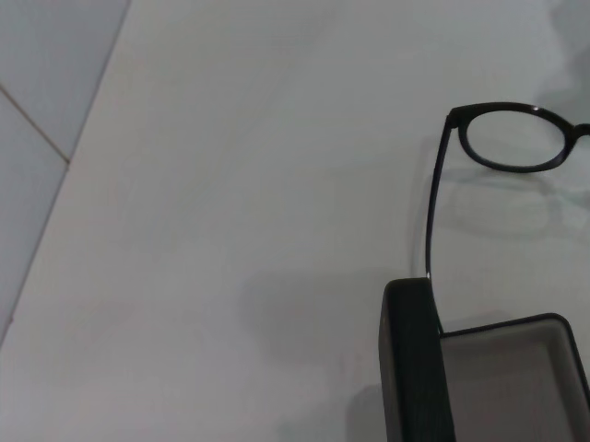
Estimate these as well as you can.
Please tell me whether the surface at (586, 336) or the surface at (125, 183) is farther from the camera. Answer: surface at (125, 183)
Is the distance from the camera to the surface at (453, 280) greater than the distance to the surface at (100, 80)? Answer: nope
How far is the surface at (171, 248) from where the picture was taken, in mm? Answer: 402
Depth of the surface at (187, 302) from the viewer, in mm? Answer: 374
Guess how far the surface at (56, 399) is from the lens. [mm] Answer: 362
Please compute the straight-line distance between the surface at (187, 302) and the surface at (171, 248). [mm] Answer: 48
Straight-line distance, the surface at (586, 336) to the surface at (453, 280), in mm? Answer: 75
